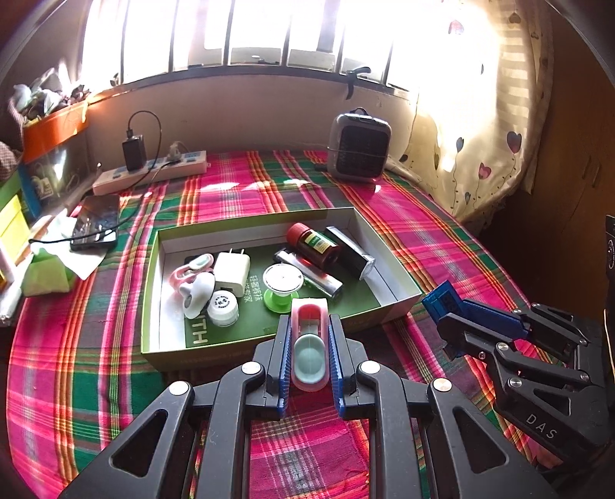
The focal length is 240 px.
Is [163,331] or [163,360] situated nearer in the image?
[163,360]

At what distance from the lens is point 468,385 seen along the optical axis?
0.168m

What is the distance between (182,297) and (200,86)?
0.501 m

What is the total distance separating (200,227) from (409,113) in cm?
65.8

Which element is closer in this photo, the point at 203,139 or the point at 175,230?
the point at 175,230

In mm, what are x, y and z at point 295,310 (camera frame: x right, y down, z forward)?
(-6, 25, 119)

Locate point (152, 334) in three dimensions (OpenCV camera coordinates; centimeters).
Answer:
(-12.4, 5.9, 15.4)

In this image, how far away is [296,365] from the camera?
10.3 centimetres

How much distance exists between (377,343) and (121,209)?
16.60 inches

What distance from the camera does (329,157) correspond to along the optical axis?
0.421m

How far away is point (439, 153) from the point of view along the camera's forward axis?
0.528 meters

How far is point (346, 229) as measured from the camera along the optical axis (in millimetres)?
312

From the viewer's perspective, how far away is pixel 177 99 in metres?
0.402

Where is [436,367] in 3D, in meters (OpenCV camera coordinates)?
(0.122, 0.101, 0.183)

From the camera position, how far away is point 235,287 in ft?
0.673

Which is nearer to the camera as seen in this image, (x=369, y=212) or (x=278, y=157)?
(x=369, y=212)

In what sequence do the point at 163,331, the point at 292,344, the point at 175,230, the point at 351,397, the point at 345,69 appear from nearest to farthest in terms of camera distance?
the point at 351,397 < the point at 292,344 < the point at 163,331 < the point at 175,230 < the point at 345,69

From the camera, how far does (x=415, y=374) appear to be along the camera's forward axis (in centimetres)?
17.8

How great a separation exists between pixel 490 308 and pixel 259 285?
0.662ft

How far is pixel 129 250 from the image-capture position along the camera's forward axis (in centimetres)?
23.6

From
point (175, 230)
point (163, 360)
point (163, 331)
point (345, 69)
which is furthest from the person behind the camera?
point (345, 69)

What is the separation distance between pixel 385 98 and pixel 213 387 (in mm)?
710

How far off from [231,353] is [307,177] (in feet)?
1.189
